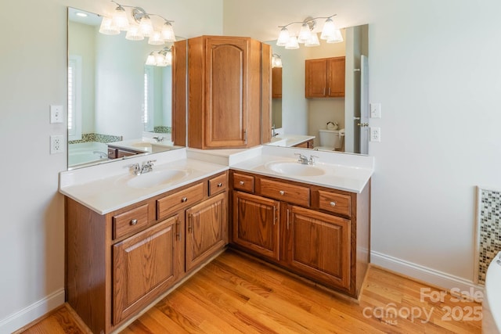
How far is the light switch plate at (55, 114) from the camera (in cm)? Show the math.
Opposite edges: (56, 105), (56, 123)
True size ≈ 11.6 cm
Size in the image = 123 - 105 = 18 px
Focal length ≈ 270 px
Depth = focal length × true size / size in the image = 270 × 11.6 / 18 = 174.0 cm
